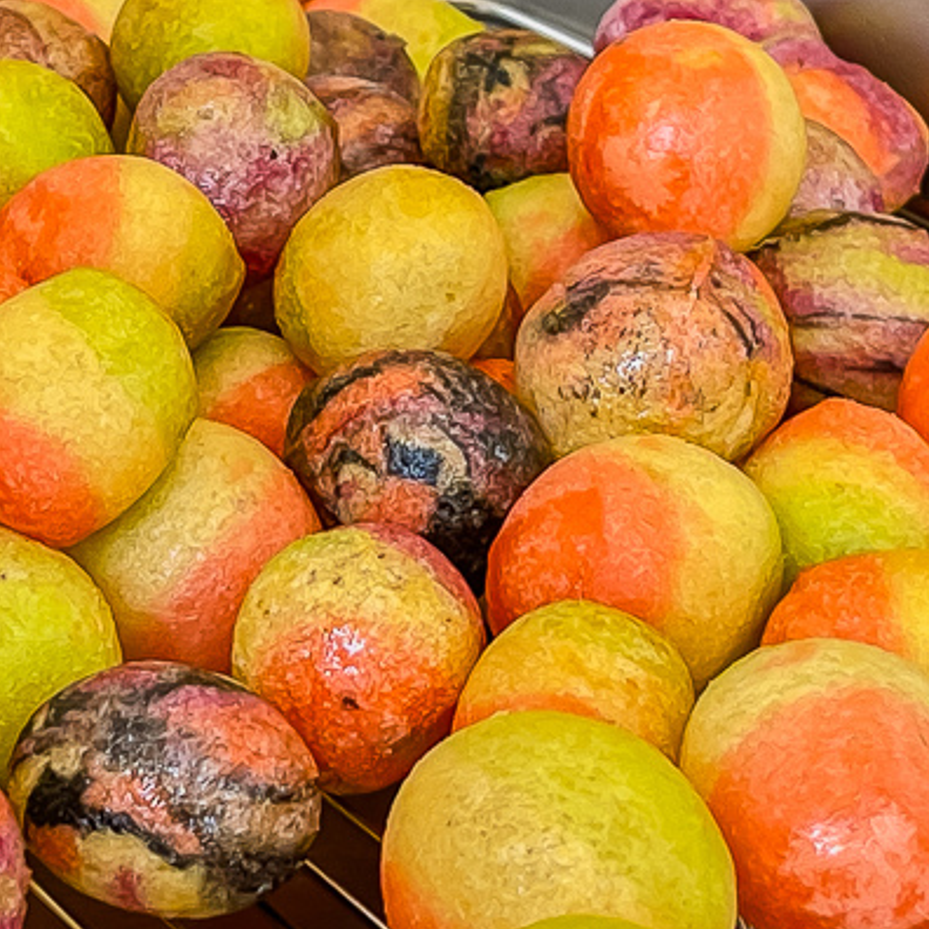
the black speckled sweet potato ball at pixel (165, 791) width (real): 0.04 m
